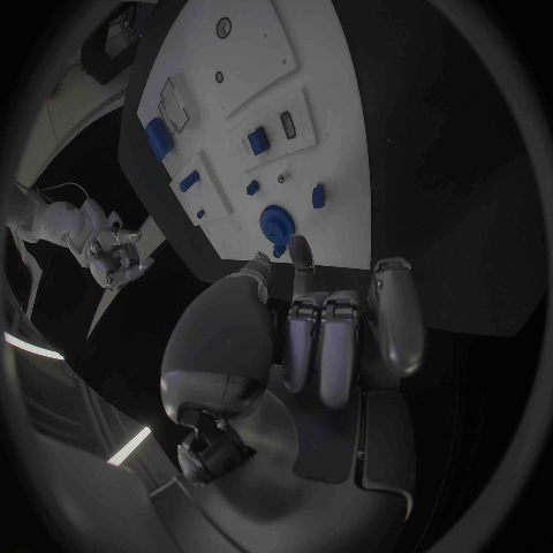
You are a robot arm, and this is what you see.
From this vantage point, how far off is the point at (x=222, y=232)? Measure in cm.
Approx. 34.6 centimeters

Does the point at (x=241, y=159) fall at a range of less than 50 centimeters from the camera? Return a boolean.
True

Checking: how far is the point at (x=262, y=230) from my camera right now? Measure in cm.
Approx. 26.0 centimeters

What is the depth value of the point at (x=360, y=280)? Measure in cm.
Approx. 25.4 centimeters

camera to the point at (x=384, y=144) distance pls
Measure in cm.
Approx. 11.7 centimeters

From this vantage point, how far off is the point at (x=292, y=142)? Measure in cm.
Approx. 15.0 centimeters

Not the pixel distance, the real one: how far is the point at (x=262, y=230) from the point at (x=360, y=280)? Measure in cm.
Approx. 18.4 centimeters

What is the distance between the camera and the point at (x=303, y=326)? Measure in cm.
Approx. 7.0 centimeters

